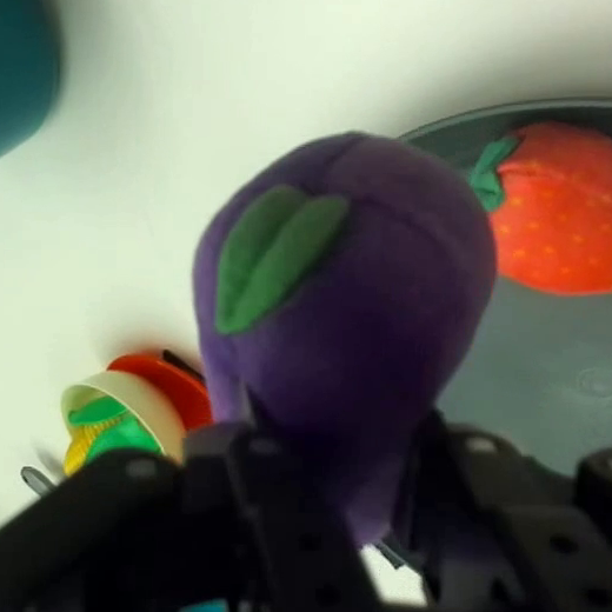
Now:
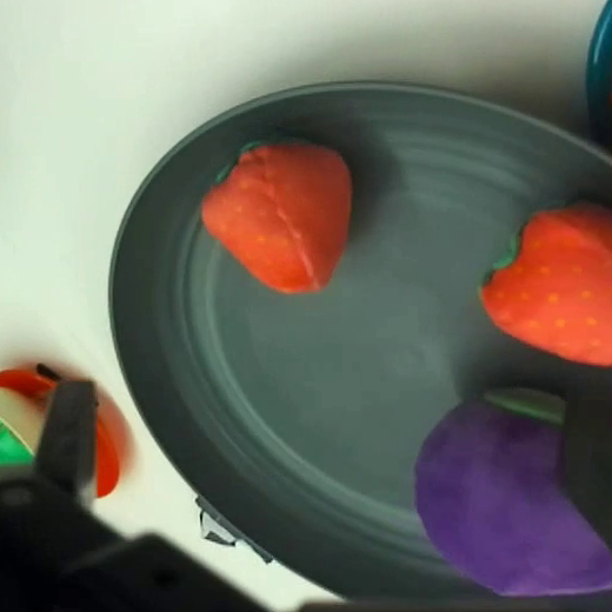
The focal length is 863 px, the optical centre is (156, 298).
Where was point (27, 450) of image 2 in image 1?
[153, 436]
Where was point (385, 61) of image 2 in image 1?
out of view
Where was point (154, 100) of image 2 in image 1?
[339, 93]
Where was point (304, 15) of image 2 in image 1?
[537, 13]
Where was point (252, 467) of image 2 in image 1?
hidden
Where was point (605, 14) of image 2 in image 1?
out of view
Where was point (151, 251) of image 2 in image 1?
hidden
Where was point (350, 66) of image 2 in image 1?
[583, 72]
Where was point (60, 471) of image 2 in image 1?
on the gripper
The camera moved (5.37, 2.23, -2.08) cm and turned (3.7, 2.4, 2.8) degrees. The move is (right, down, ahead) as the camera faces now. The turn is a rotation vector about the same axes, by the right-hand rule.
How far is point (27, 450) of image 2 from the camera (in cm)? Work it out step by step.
Same point in image 1: (153, 436)
Lens distortion: small
Corrected for the turn = (153, 436) rotated by (-3.7, -2.4, -2.8) degrees = (125, 495)
Disparity in x = 125 - 27 = 98 px
Pixels from centre = 125 - 156 = -31 px
Depth = (focal length · move right - pixels from centre · move ahead) / disparity = (863 · 5.37 - (-31) · (-2.08)) / 98 = (4634.31 - 64.48) / 98 = 4569.83 / 98 = 46.6 cm
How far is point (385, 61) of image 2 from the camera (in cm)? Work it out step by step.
Same point in image 1: out of view, so can't triangulate
Depth ≈ 30.5 cm
